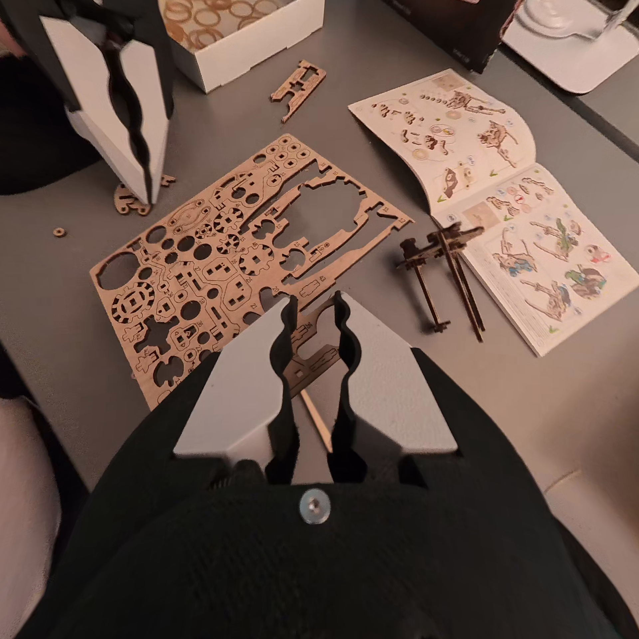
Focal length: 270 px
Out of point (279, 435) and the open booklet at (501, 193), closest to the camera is point (279, 435).
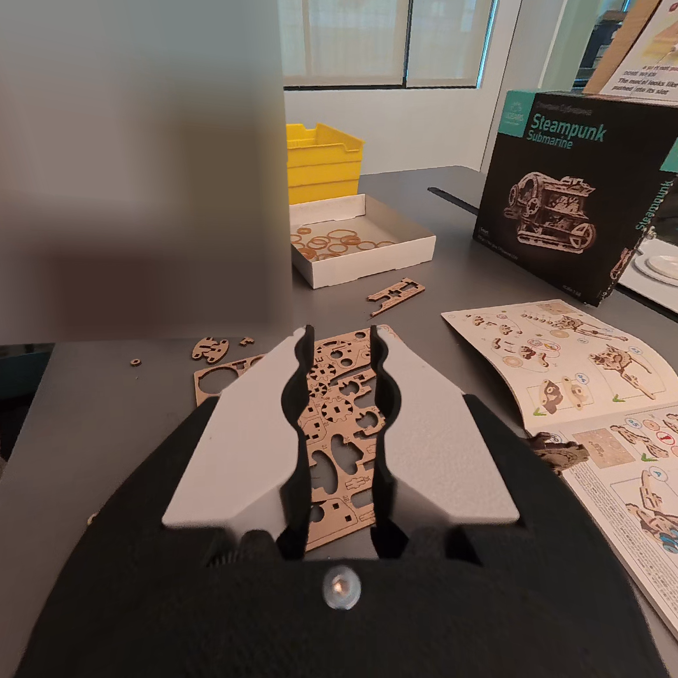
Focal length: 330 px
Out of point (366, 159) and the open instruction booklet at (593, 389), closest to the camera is the open instruction booklet at (593, 389).
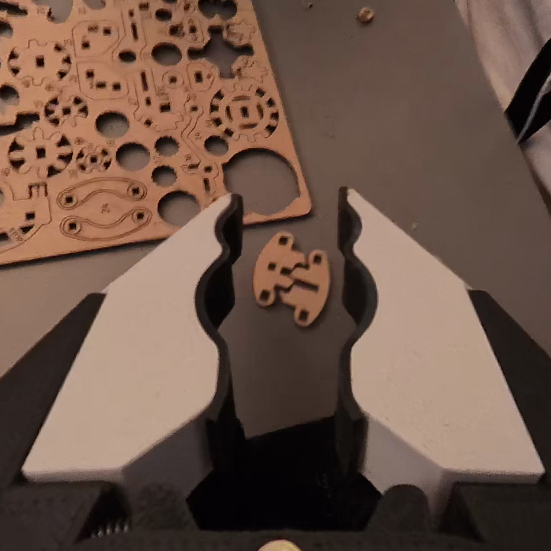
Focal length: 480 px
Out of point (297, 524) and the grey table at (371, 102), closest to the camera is point (297, 524).
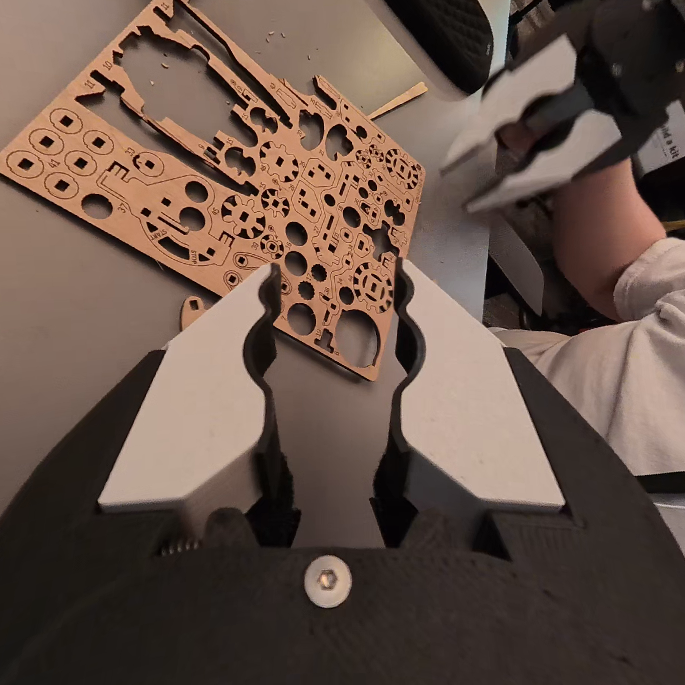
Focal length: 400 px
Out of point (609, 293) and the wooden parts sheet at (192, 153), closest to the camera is the wooden parts sheet at (192, 153).
